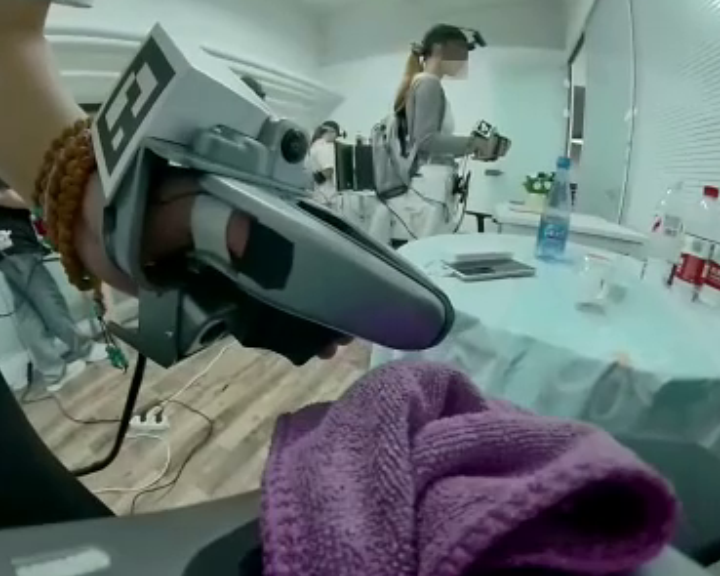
the spot at (555,96) camera range (m): 2.37
nearer to lens (the spot at (319,151) / the spot at (219,356)): spot at (219,356)
the spot at (484,82) distance from viewpoint (m): 2.68
the spot at (342,174) vs the spot at (635,207) depth delta (m): 1.75
